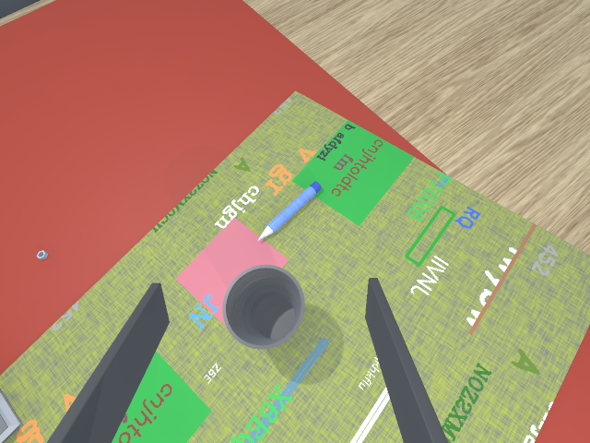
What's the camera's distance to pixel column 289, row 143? approximately 0.446 meters
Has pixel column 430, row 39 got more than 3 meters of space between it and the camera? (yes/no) no
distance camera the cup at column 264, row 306 approximately 0.353 meters
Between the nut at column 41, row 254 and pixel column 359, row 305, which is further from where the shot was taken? the nut at column 41, row 254
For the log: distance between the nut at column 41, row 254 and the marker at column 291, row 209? approximately 0.318 meters
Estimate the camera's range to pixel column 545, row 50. approximately 1.413 meters
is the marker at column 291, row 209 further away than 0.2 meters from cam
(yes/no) yes
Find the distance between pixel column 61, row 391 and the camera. approximately 0.336 meters
